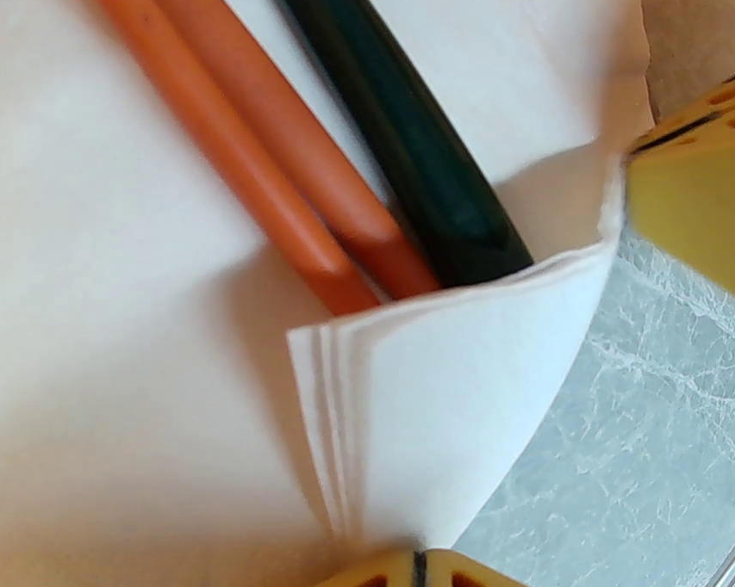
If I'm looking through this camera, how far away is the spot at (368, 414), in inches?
3.1 inches.

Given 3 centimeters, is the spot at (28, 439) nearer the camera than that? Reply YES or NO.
NO.

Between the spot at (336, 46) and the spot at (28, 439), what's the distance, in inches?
2.7 inches.

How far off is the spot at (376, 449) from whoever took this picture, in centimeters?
8.1 centimeters.

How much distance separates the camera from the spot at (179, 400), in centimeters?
7.3 centimeters.

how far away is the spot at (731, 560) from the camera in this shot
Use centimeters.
16.0 centimeters.

